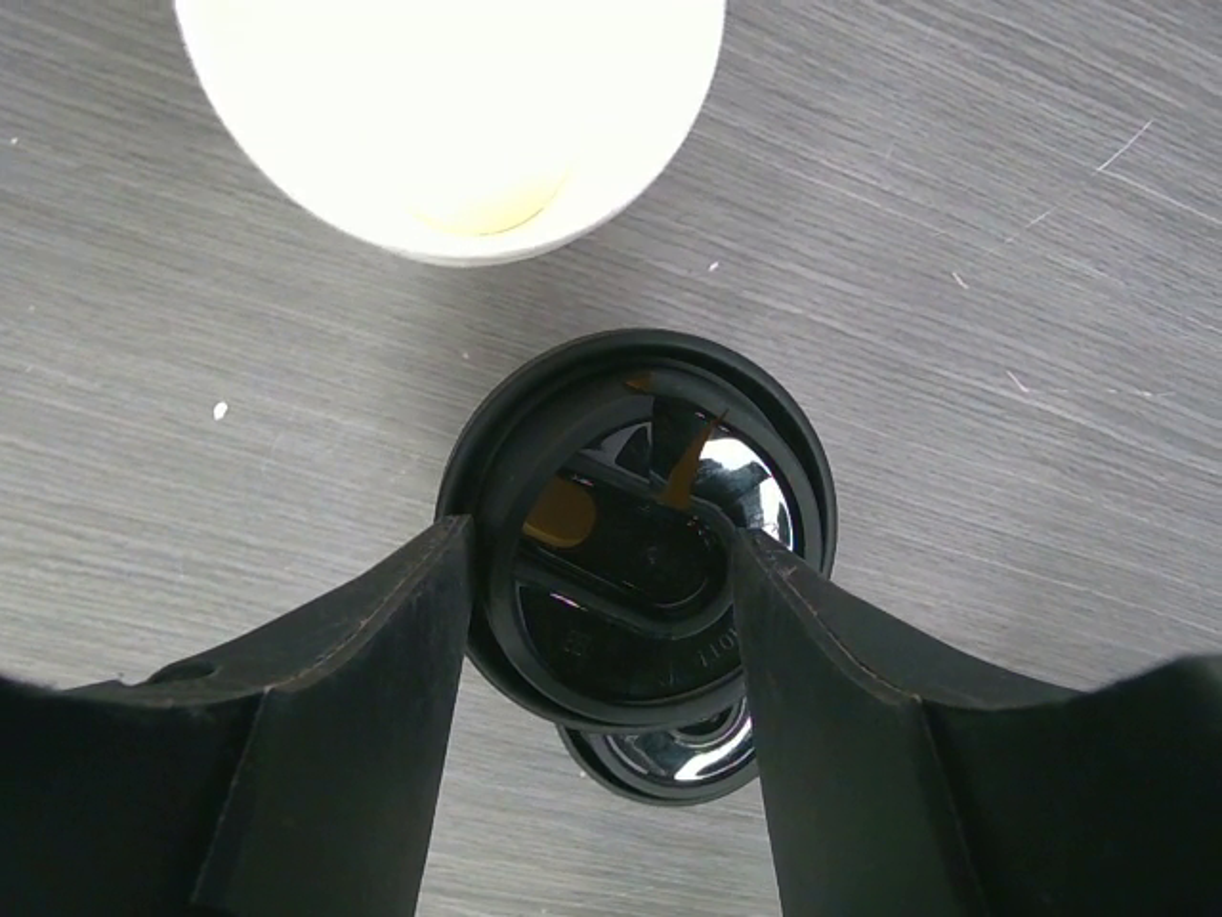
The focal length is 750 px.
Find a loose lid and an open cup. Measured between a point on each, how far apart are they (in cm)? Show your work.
Loose lid: pixel (611, 575), depth: about 14.9 cm
Open cup: pixel (451, 96), depth: about 12.5 cm
Difference in the image plane: about 8.8 cm
Depth difference = 14.9 - 12.5 = 2.4 cm
Total distance = sqrt(difference in the image plane^2 + depth difference^2) = sqrt(8.8^2 + 2.4^2) = 9.1 cm
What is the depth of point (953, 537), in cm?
29.9
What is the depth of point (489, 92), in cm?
12.6
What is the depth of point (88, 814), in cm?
4.6
